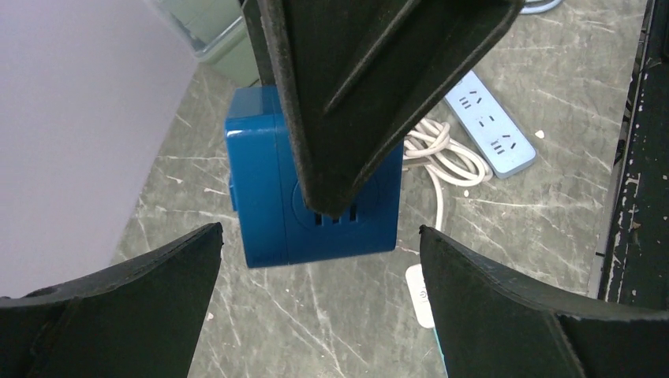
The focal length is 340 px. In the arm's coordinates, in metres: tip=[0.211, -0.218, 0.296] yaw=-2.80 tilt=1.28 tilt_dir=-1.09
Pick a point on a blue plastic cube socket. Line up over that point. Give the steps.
Blue plastic cube socket: pixel (291, 235)
Spot straight below the gripper: (319, 230)
Error right in the picture ~ 0.002 m
Error up in the picture ~ -0.008 m
Picture right, in the arm's axes = (cos(yaw), sin(yaw)) = (cos(-2.80), sin(-2.80)) = (-0.942, -0.335)
Picture up, in the arm's axes = (-sin(yaw), cos(yaw)) = (0.335, -0.942)
Move = error right * picture right + error up * picture up = 0.002 * (-0.942, -0.335) + (-0.008) * (0.335, -0.942) = (-0.005, 0.007) m
Target = tip + move = (0.211, -0.218) + (-0.005, 0.007) = (0.206, -0.211) m
Distance to move = sqrt((-0.005)**2 + 0.007**2) = 0.009 m
Lined up before the move (within 0.02 m)? 0.009 < 0.02, so yes
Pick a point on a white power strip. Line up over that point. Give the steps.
White power strip: pixel (502, 143)
Spot straight below the gripper: (319, 230)
Error right in the picture ~ 0.098 m
Error up in the picture ~ 0.150 m
Picture right, in the arm's axes = (cos(yaw), sin(yaw)) = (cos(-2.80), sin(-2.80)) = (-0.942, -0.335)
Picture up, in the arm's axes = (-sin(yaw), cos(yaw)) = (0.335, -0.942)
Move = error right * picture right + error up * picture up = 0.098 * (-0.942, -0.335) + 0.150 * (0.335, -0.942) = (-0.042, -0.174) m
Target = tip + move = (0.211, -0.218) + (-0.042, -0.174) = (0.169, -0.392) m
Distance to move = sqrt((-0.042)**2 + (-0.174)**2) = 0.179 m
Lined up before the move (within 0.02 m)? 0.179 >= 0.02, so no
